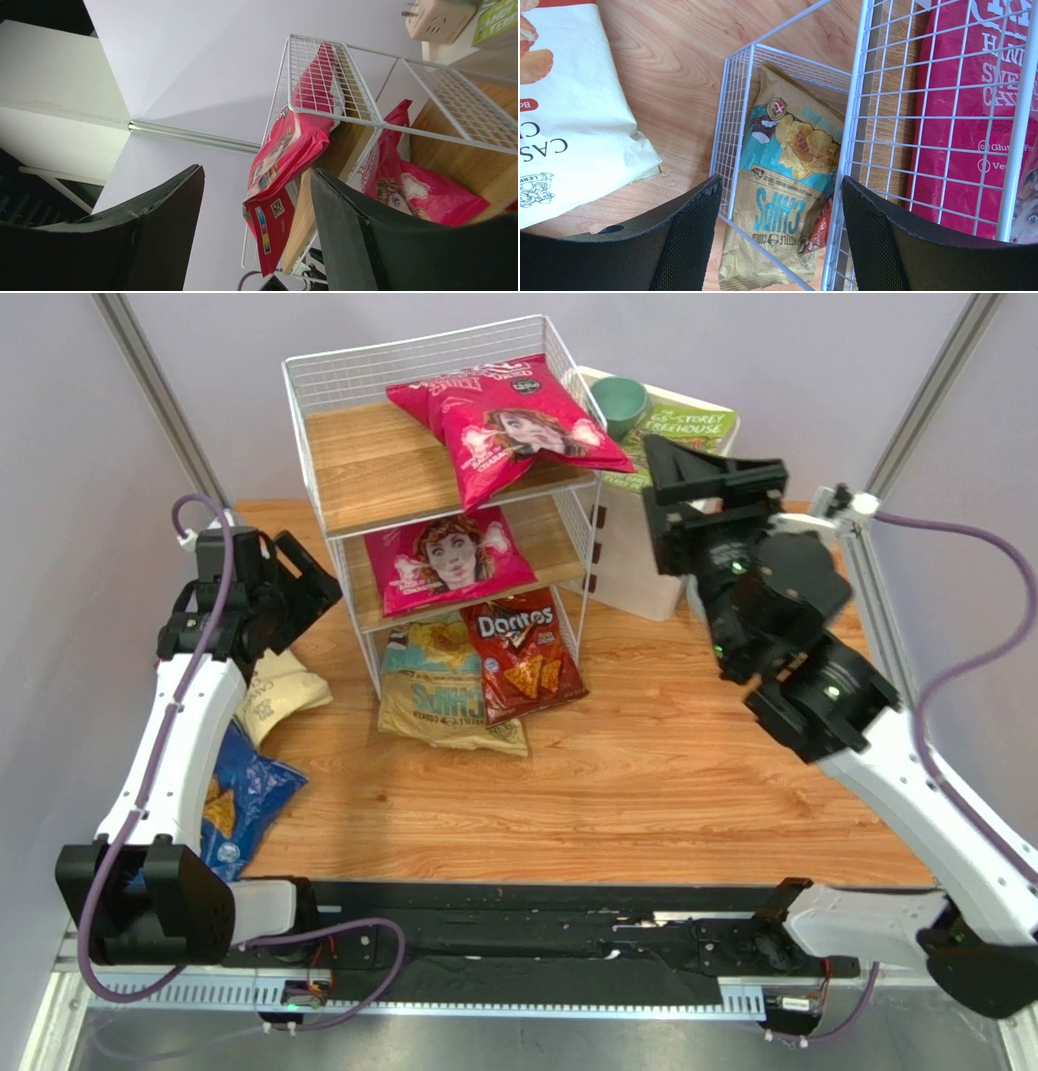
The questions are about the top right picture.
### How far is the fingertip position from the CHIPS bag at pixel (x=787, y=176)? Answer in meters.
approximately 0.224 m

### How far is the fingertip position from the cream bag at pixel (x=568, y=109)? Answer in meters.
approximately 0.190 m

